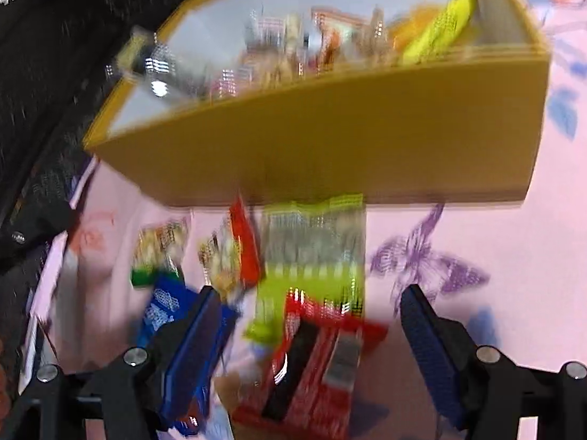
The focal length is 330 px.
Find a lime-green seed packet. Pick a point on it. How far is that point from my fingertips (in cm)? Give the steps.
Where the fingertips would meet: pixel (315, 297), depth ~ 12.9 cm
Lime-green seed packet: pixel (311, 246), depth ~ 21.6 cm
Forward = object depth - fingertip depth = 21.6 - 12.9 = 8.7 cm
Right of the fingertips ~ -0.2 cm
Down from the fingertips ~ -1.1 cm
Distance = sqrt(forward**2 + right**2 + down**2) = sqrt(8.7**2 + (-0.2)**2 + (-1.1)**2) = 8.8 cm
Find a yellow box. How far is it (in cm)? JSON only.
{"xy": [450, 129], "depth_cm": 13.6}
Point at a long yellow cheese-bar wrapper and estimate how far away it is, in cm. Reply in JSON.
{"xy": [453, 18], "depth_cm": 20.8}
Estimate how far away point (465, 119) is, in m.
0.128
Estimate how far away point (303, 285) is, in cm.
20.3
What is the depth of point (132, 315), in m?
0.281
